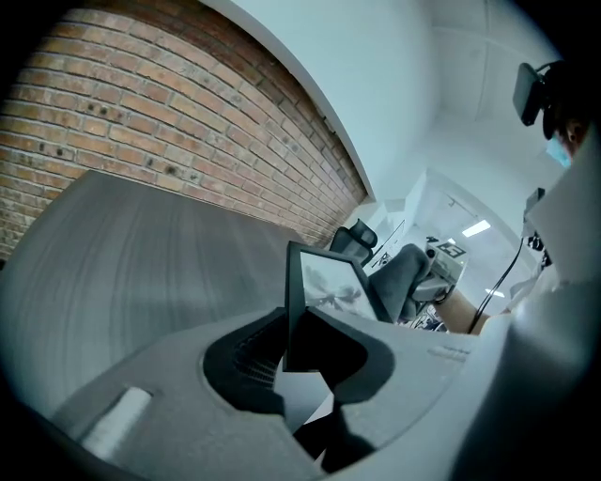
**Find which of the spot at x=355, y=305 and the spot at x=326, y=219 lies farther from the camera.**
spot at x=326, y=219

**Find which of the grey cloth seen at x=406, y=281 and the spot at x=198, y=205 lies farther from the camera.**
spot at x=198, y=205

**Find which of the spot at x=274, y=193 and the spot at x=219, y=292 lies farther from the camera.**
spot at x=274, y=193

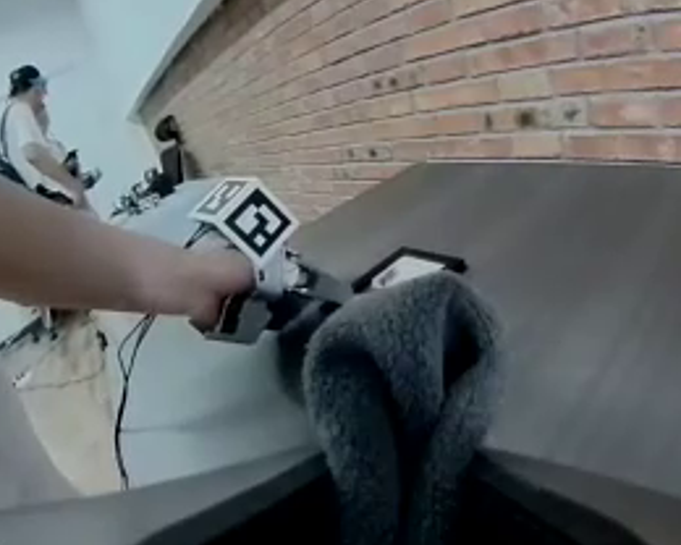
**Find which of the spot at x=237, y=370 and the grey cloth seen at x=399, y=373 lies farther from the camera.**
spot at x=237, y=370

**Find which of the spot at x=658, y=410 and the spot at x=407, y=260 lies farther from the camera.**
spot at x=407, y=260

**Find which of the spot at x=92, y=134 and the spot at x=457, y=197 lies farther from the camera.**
spot at x=92, y=134

